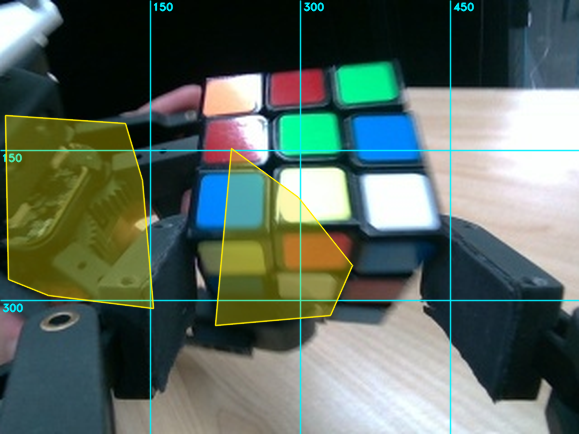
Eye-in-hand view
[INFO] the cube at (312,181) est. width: 2.1 in.
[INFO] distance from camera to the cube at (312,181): 3.9 in.
